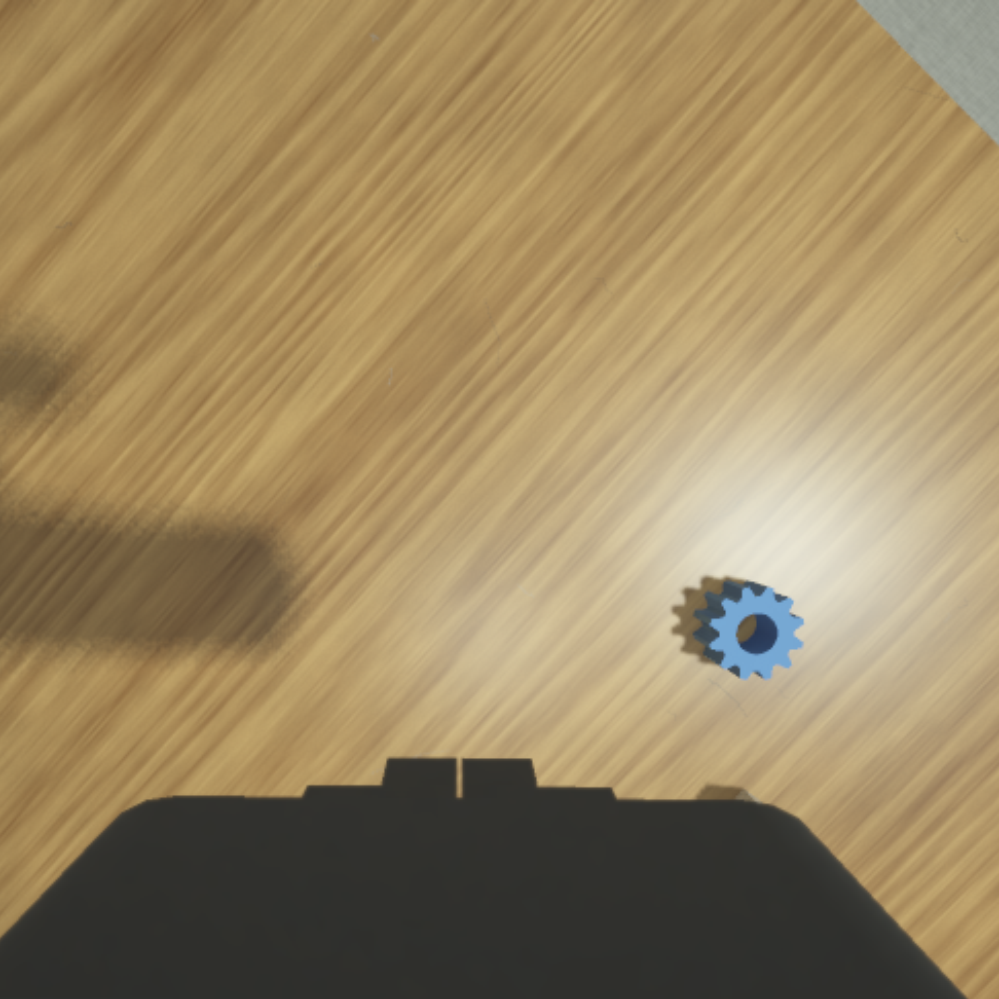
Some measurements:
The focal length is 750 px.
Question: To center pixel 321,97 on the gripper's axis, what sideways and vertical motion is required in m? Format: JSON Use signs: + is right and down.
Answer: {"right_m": -0.052, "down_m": -0.196}

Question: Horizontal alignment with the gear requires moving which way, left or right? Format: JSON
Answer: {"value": "right"}

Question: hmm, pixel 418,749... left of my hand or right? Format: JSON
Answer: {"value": "left"}

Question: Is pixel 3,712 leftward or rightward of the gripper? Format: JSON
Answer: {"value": "left"}

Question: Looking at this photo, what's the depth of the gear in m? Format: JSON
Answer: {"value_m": 0.291}

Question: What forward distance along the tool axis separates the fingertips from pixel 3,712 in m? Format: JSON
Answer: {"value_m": 0.154}

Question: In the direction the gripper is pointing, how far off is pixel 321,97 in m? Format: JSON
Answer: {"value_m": 0.164}

